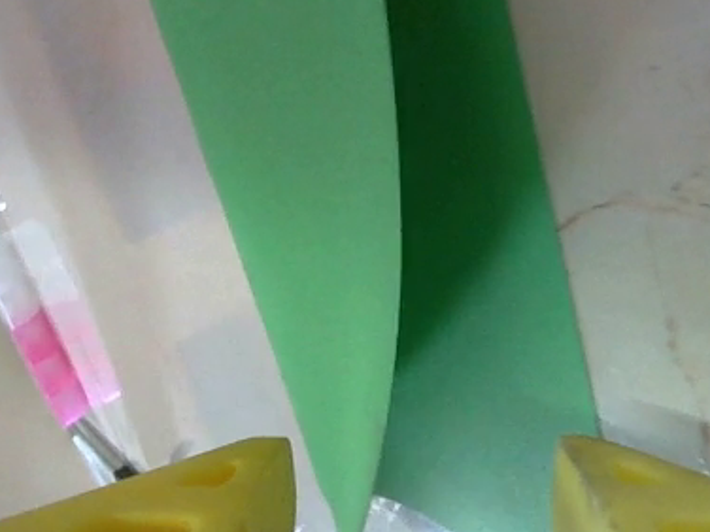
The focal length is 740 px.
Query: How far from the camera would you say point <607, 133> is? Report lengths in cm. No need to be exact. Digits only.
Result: 9
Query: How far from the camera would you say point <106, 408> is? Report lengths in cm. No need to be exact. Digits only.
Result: 52
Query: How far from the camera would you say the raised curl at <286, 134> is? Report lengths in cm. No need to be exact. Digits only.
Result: 14
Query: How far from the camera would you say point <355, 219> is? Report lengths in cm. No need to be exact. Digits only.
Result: 13
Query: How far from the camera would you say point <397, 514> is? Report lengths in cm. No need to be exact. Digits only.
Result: 20
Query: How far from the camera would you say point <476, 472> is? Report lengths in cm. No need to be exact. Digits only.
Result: 15
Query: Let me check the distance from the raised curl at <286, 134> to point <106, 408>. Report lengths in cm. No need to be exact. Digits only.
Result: 43
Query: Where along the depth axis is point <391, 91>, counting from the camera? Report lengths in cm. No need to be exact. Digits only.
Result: 11
